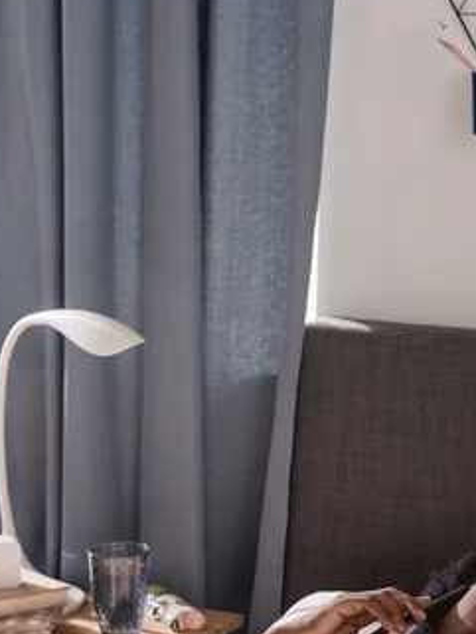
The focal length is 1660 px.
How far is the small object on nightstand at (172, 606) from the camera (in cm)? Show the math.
Edge pixels: (147, 595), (203, 628)
Actual size ≈ 10.5 cm
Apparent size = √((203 − 147)² + (628 − 595)²) = 65 px
Depth = focal length × actual size / apparent size = 1660 × 10.5 / 65 = 268.2 cm
